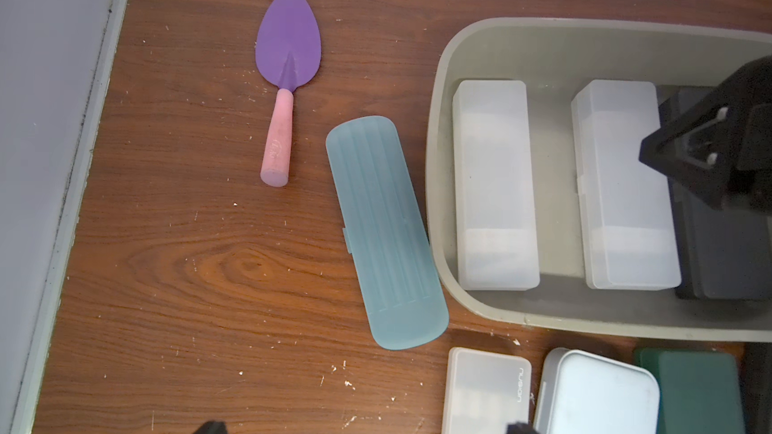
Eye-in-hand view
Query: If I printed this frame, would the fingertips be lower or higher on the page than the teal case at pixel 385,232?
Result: The fingertips are lower in the frame.
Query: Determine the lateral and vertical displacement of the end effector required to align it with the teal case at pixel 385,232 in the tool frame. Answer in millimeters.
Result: Move the gripper 20 millimeters to the right and 32 millimeters down.
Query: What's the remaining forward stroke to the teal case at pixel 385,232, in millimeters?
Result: Still 212 millimeters.
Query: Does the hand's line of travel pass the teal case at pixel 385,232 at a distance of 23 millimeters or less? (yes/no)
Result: no
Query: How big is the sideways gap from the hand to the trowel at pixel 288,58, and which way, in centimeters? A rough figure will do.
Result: Roughly 9 centimeters to the left.
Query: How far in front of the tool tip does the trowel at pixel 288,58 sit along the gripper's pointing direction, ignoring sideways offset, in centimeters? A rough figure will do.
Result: About 34 centimeters.
